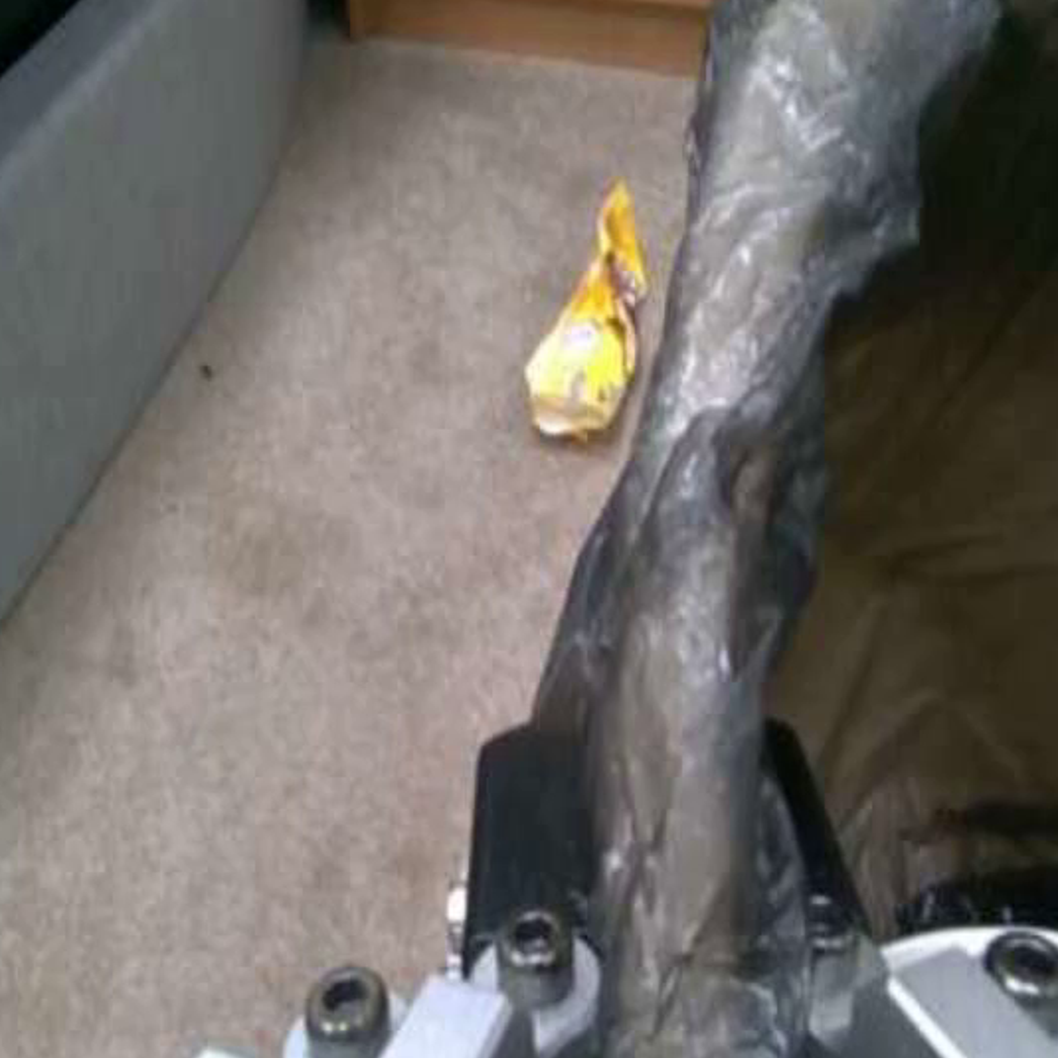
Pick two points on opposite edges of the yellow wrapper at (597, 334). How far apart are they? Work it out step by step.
Actual size ≈ 15.9 cm
Edge pixels: (550, 435), (640, 243)
Size in the image = sqrt((640 - 550)^2 + (435 - 243)^2) = 212 px
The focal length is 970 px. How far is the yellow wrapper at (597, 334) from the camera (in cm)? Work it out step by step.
Distance from the camera = focal length * actual size / size in the image = 970 * 15.9 / 212 = 72.8 cm
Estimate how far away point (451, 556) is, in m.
0.639
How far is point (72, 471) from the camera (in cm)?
63.4
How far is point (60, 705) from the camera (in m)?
0.576
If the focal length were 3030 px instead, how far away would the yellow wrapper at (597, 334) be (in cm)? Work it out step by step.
Distance from the camera = focal length * actual size / size in the image = 3030 * 15.9 / 212 = 227.2 cm
